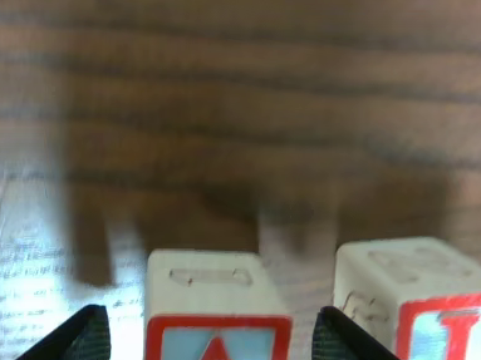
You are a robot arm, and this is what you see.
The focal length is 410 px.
### fingertips—the cube at (423, 297) distance? Tell me briefly.
Approximately 0.048 metres.

